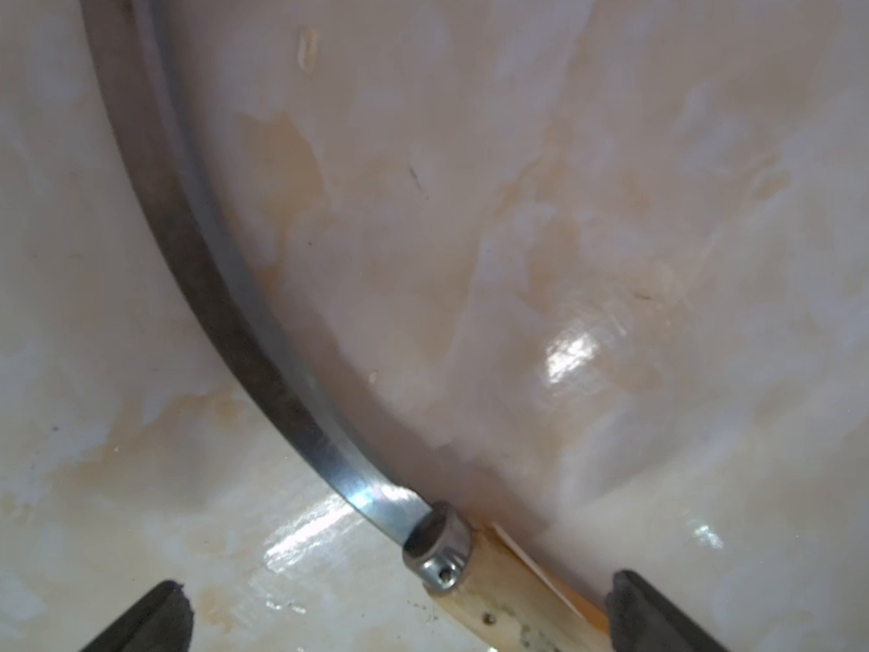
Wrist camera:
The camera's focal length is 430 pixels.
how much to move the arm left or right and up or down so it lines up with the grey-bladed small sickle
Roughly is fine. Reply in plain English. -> 5 cm to the left and 9 cm up, then it's aligned.
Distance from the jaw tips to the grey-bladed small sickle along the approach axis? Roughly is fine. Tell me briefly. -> 3 cm along the approach axis.
